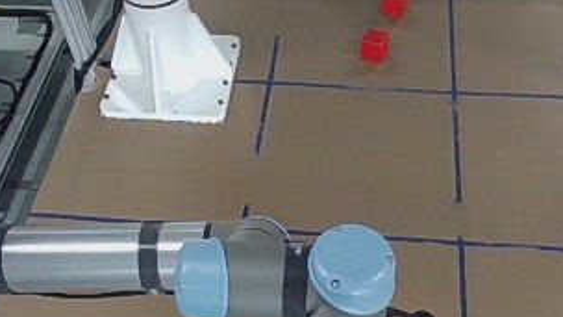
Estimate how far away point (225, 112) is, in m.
1.422
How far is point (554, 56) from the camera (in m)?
1.540
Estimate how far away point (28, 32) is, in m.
2.780
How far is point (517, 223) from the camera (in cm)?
126.8
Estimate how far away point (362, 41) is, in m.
1.532
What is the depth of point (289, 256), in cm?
60.5
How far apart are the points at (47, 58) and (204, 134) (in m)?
1.550
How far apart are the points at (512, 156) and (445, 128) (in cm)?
14.6
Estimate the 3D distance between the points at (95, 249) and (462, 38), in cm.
112.7
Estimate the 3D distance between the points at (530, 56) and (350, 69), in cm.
40.8
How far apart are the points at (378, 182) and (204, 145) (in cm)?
36.3
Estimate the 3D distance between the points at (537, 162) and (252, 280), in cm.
91.6
